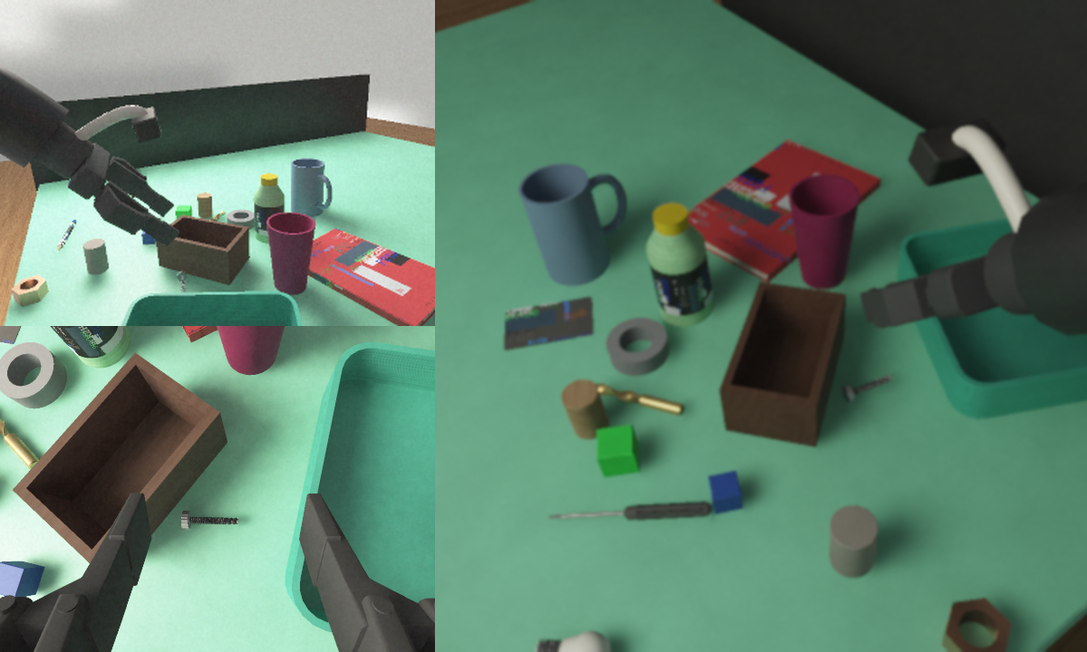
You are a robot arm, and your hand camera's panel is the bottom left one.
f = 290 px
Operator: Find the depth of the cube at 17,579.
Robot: The camera is 22.3 cm from the cube at 17,579.
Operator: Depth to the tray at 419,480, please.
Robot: Depth: 22.0 cm.
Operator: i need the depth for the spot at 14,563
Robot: Estimated at 23.3 cm.
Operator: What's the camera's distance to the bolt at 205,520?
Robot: 22.8 cm.
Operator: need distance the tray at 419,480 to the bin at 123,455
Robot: Estimated: 23.6 cm.
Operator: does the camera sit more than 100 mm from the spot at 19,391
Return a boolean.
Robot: true
